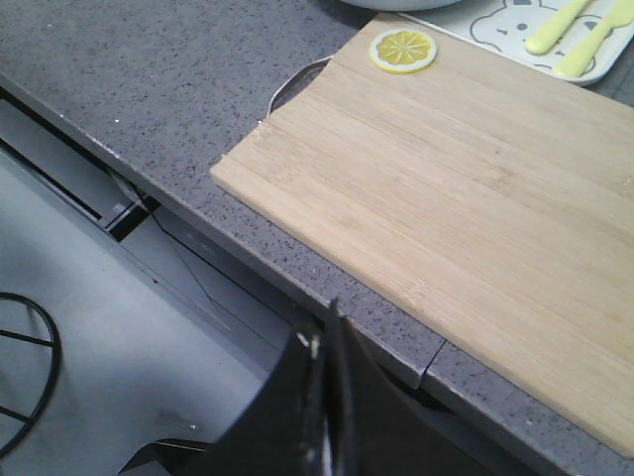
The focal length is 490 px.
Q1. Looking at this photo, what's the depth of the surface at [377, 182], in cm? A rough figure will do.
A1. 36 cm

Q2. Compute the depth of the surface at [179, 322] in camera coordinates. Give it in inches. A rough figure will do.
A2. 49 in

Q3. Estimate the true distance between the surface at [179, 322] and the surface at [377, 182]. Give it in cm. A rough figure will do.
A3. 99 cm

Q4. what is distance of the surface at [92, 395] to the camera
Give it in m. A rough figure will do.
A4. 1.16 m

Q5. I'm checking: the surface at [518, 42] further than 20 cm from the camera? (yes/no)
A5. yes

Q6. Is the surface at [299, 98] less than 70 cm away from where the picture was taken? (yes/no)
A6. yes

